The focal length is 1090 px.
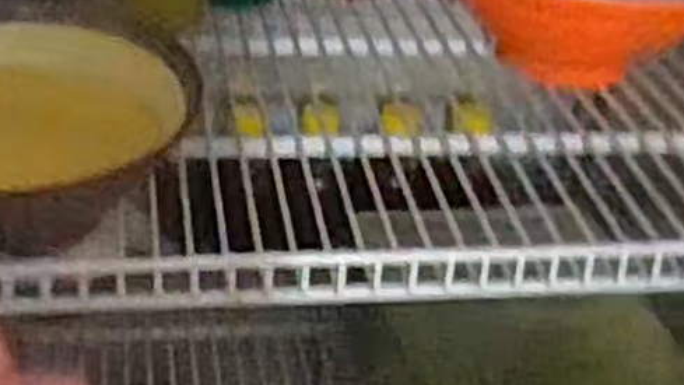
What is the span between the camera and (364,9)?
78.2cm

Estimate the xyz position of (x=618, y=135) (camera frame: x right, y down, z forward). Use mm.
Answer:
(163, -34, 666)

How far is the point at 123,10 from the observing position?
67.6 centimetres

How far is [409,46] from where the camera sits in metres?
0.739

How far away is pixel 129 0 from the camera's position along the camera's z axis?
677 millimetres

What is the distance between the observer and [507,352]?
2.305ft

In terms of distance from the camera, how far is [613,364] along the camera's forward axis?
702mm

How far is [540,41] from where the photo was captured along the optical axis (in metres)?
0.687

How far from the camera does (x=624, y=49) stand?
2.169ft

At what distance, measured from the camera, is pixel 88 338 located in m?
0.795

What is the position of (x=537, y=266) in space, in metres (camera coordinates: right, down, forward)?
(0.093, 0.035, 0.529)
